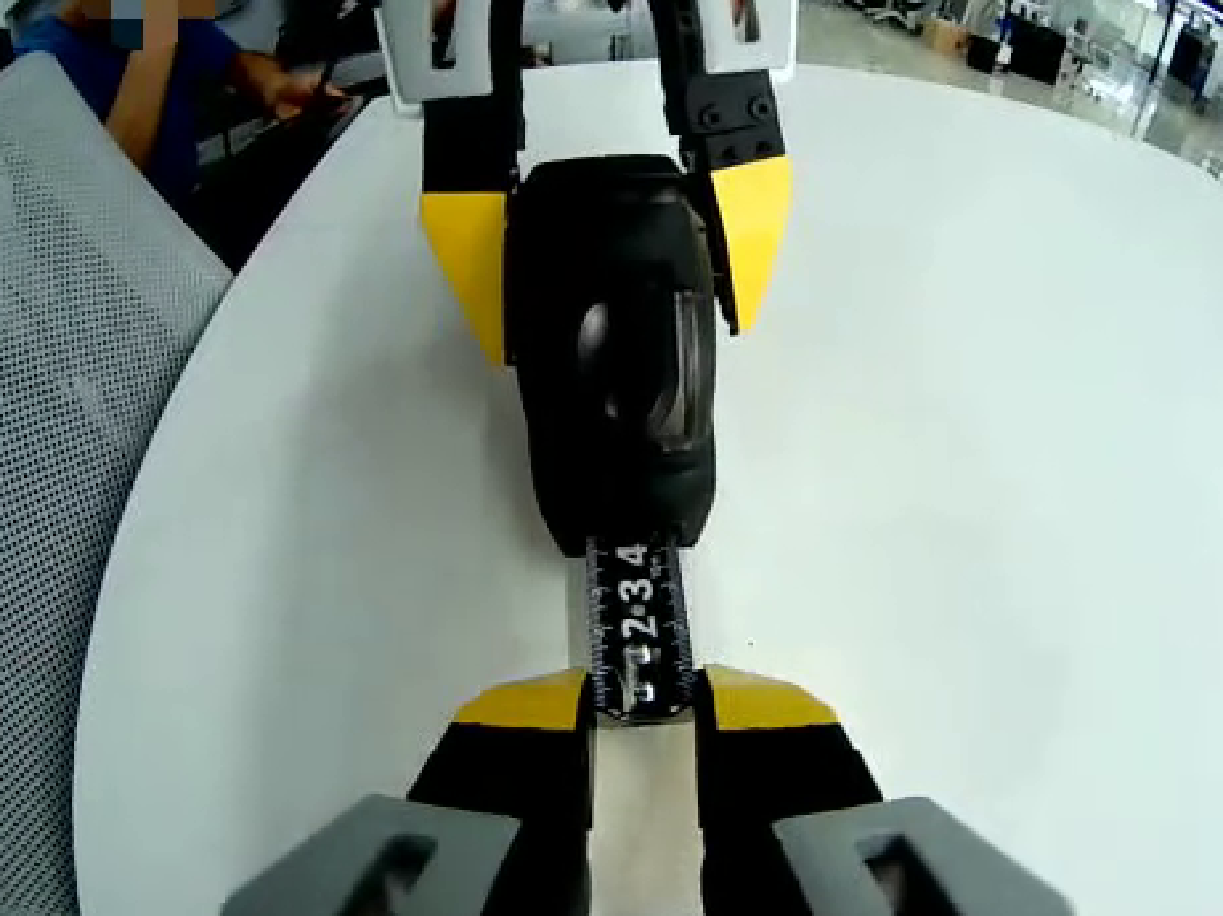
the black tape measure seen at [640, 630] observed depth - 12.2 cm
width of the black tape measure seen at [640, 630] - 2.2 cm
